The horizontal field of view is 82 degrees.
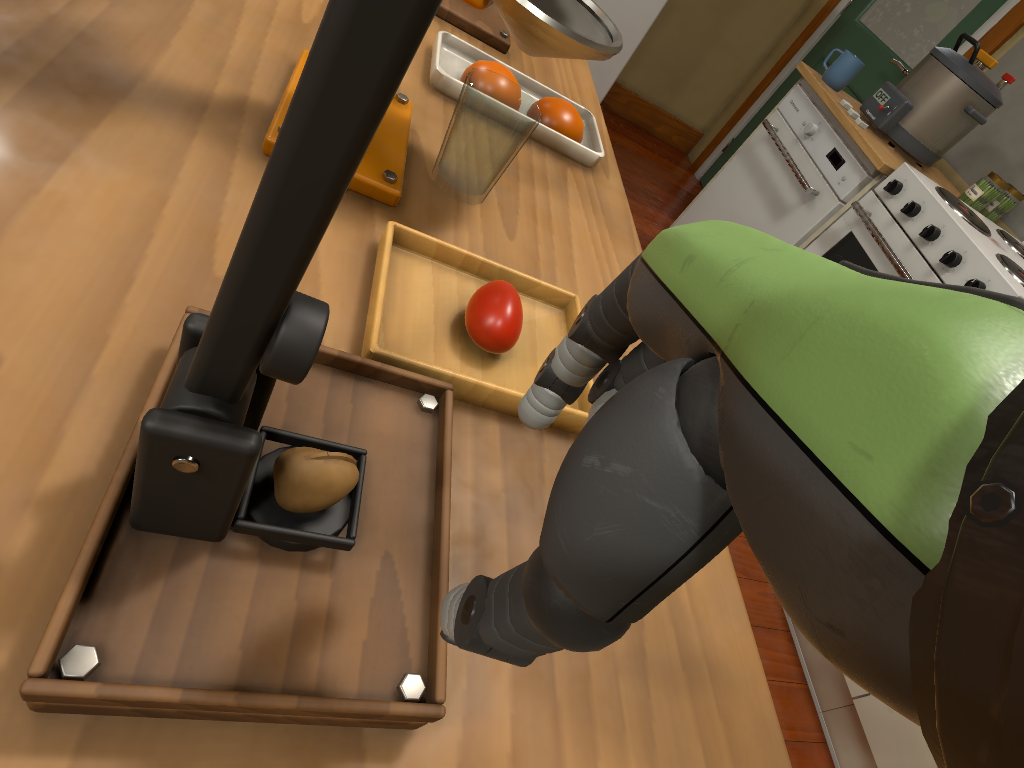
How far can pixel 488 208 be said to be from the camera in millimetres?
528

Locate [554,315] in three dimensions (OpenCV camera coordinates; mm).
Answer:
(34, -55, 472)

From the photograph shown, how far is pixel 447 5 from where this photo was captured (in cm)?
72.5

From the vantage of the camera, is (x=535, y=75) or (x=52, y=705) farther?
(x=535, y=75)

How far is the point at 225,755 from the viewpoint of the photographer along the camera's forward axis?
0.711 feet

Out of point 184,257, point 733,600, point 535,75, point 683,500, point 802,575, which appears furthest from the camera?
point 535,75

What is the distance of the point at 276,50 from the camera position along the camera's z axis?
509 millimetres

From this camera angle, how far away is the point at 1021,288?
136.3 centimetres

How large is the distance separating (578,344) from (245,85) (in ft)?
1.375

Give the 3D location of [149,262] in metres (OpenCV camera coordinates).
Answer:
(-0.197, -0.066, 0.323)

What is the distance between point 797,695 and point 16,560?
177.4 centimetres

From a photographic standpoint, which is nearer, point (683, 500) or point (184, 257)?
point (683, 500)

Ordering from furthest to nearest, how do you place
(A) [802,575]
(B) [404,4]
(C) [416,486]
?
(C) [416,486] > (B) [404,4] > (A) [802,575]

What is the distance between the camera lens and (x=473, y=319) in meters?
0.386

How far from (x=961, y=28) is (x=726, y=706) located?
9.755ft

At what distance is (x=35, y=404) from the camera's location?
0.833ft

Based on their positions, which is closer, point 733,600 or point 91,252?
point 91,252

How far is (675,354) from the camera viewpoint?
108 mm

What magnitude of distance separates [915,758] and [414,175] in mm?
1556

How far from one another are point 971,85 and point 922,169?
0.284m

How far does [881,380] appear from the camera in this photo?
6.2cm

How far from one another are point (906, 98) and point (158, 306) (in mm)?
2257

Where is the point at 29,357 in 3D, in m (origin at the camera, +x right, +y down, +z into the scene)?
(-0.215, -0.012, 0.264)
